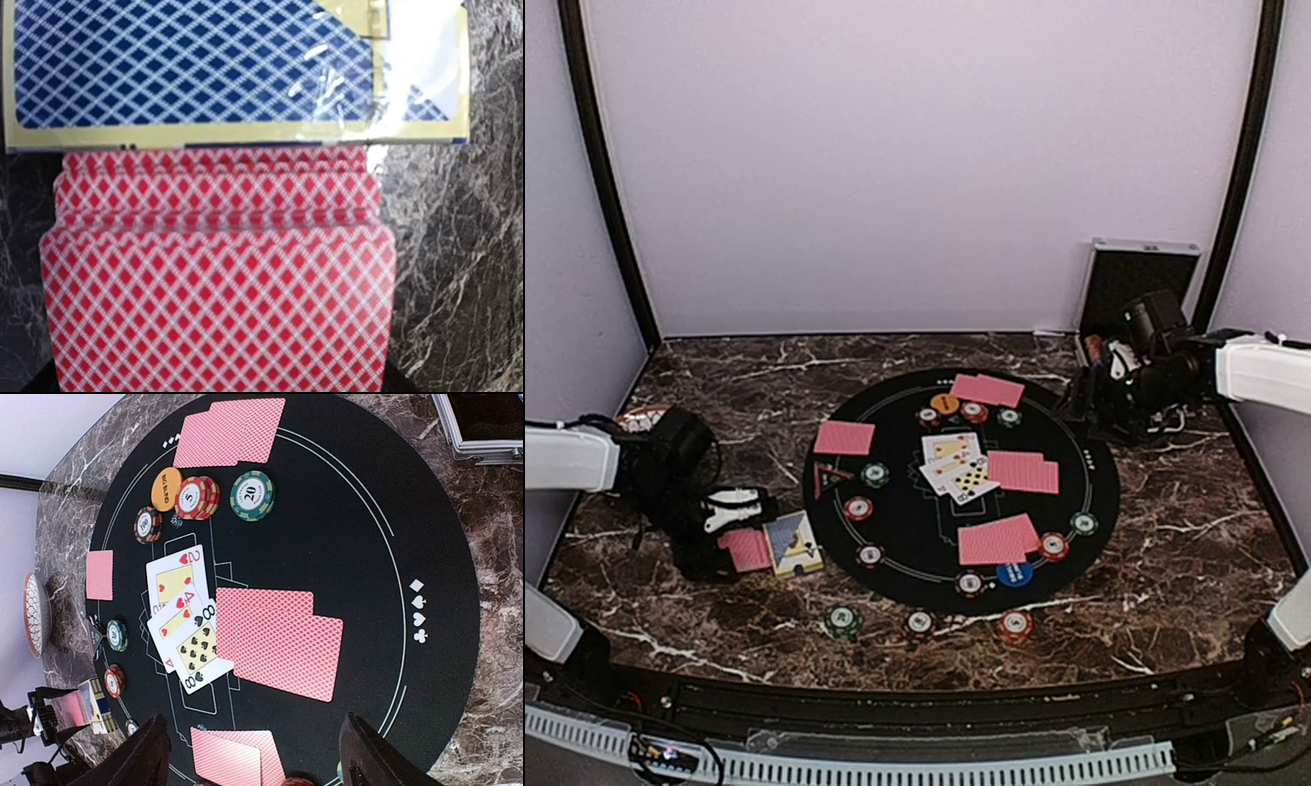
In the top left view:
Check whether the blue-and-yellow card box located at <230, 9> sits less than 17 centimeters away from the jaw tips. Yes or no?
Yes.
